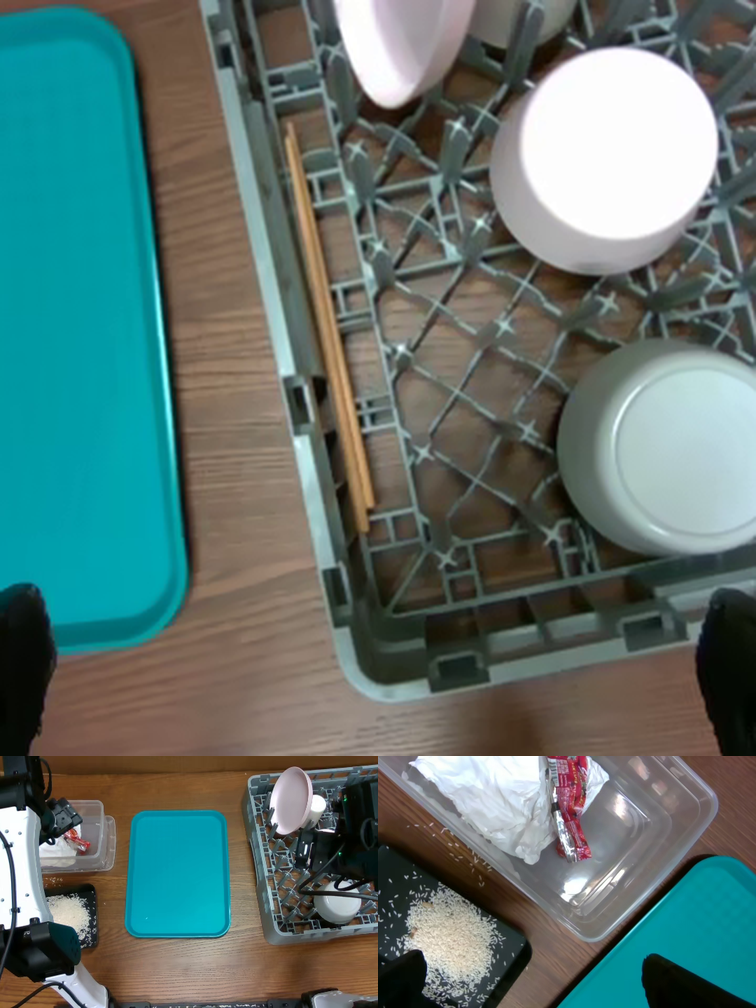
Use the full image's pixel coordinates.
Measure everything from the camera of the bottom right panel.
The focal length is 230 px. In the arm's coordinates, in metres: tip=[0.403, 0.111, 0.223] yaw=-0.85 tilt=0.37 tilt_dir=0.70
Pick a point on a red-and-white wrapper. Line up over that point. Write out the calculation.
Red-and-white wrapper: at (570, 812)
Where the gripper would land: (533, 893)
Offset right in the image ≈ 0.042 m
Offset up in the image ≈ 0.103 m
Image right, in the arm's axes = (cos(yaw), sin(yaw)) = (cos(-0.85), sin(-0.85)) = (0.660, -0.751)
Image up, in the arm's axes = (-sin(yaw), cos(yaw)) = (0.751, 0.660)
Move = offset right · image right + offset up · image up = 0.042 · (0.660, -0.751) + 0.103 · (0.751, 0.660) = (0.105, 0.036) m
New position = tip + move = (0.403, 0.111) + (0.105, 0.036) = (0.508, 0.147) m
Length of the move = √(0.105² + 0.036²) = 0.111 m
Lined up before the move (within 0.02 m)? 0.111 ≥ 0.02, so no
